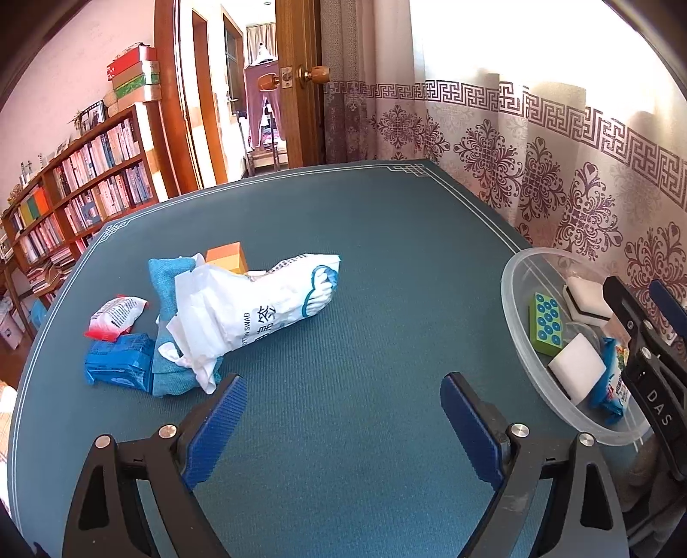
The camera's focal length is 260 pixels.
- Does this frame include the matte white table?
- No.
- Report the depth value at the spot at (512,240). Answer in m.
- About 0.300 meters.
- What's the distance to the spot at (339,134) from the camera position, in m?
- About 0.788 meters.
